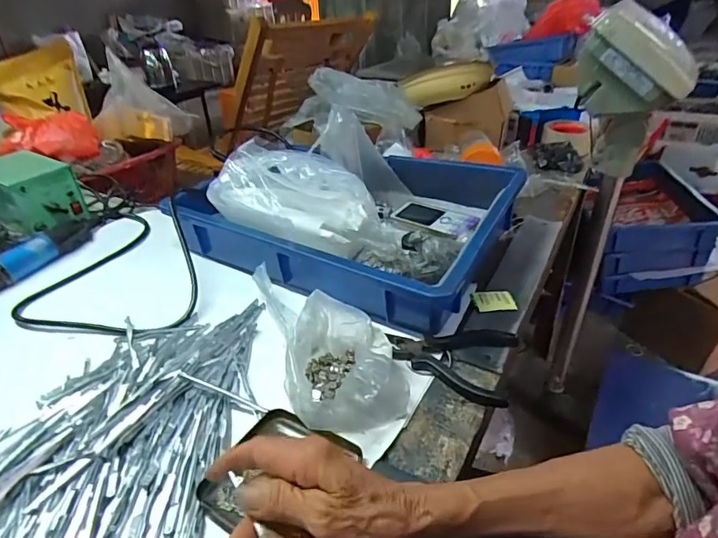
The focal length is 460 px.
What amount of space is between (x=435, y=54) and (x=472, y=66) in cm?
87.5

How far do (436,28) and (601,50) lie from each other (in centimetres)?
100.9

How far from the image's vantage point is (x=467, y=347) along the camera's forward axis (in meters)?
0.466

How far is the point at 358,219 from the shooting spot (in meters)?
0.569

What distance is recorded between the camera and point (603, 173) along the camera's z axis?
2.603 ft

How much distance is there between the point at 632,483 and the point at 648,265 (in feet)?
3.543

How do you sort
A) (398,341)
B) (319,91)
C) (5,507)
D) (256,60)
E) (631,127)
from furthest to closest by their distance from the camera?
1. (256,60)
2. (319,91)
3. (631,127)
4. (398,341)
5. (5,507)

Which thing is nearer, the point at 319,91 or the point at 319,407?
the point at 319,407

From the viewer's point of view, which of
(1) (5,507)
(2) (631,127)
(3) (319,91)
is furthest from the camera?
(3) (319,91)

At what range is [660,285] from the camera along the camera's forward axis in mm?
1242

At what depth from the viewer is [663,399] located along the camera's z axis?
1.139 metres

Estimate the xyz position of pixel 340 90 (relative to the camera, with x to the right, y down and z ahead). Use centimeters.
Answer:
(-4.3, -41.1, 104.9)

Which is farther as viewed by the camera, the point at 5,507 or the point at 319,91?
the point at 319,91

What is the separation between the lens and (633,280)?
1.232m

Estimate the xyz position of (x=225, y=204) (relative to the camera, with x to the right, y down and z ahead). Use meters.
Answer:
(-0.170, -0.082, 0.582)

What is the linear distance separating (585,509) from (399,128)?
81.8cm

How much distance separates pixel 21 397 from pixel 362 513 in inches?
18.36

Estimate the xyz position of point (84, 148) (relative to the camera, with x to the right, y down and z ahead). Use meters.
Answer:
(-0.603, -0.264, 1.001)

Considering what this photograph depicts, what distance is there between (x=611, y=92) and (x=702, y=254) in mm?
730

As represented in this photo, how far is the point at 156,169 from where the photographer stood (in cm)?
117.4

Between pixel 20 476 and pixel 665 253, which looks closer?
pixel 20 476

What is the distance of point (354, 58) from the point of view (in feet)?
5.706

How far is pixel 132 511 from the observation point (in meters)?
0.331
